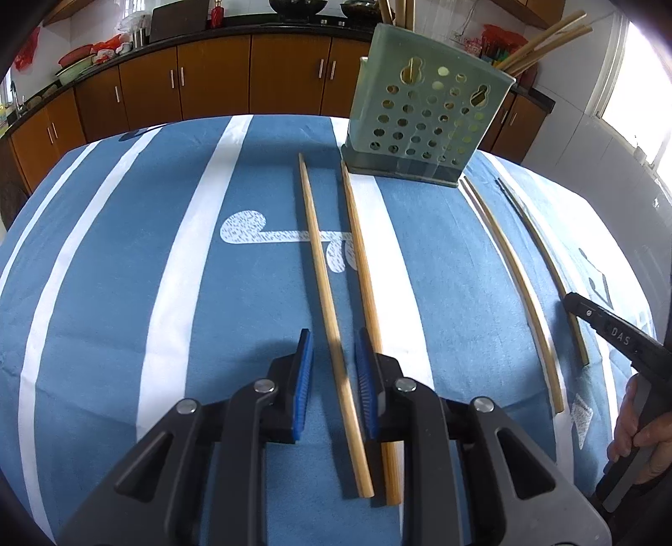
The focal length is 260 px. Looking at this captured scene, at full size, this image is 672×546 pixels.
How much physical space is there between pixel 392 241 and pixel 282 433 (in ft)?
0.489

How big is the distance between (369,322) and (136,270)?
153mm

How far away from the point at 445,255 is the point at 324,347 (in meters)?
0.118

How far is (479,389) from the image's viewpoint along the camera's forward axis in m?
0.125

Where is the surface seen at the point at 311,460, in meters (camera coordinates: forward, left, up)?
(0.095, 0.011, -0.085)

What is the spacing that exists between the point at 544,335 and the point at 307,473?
19.1 centimetres

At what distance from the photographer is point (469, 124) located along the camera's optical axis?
18.6 centimetres

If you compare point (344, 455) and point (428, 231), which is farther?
point (428, 231)

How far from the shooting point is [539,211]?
0.280 meters

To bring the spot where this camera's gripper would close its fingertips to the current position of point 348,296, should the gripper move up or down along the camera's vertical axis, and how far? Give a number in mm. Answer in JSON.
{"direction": "up", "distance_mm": 22}

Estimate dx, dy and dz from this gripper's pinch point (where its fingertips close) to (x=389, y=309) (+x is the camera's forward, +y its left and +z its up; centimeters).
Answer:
(1.9, -3.2, 1.4)

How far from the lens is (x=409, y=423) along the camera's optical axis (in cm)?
6.4

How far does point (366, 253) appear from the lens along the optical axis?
0.172m

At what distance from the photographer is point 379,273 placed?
164 millimetres

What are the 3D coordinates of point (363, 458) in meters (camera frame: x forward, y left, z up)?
(0.098, -0.013, -0.086)

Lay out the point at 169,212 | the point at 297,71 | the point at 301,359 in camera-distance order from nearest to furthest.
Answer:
the point at 301,359 < the point at 169,212 < the point at 297,71

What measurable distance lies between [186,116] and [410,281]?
1461mm

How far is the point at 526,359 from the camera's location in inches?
5.53

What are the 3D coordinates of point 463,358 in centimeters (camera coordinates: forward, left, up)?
(13.6, -7.7, -5.1)

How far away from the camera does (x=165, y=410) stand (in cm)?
9.4

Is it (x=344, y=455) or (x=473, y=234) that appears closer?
(x=344, y=455)

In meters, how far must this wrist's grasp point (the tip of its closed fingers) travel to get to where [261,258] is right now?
0.069

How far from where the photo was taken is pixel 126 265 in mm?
134

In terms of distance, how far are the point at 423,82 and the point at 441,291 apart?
16.2cm

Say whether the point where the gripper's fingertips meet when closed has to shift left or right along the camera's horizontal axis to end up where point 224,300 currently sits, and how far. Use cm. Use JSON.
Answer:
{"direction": "left", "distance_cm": 6.2}

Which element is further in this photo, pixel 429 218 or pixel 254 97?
pixel 254 97

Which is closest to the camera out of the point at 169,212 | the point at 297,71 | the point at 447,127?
the point at 169,212
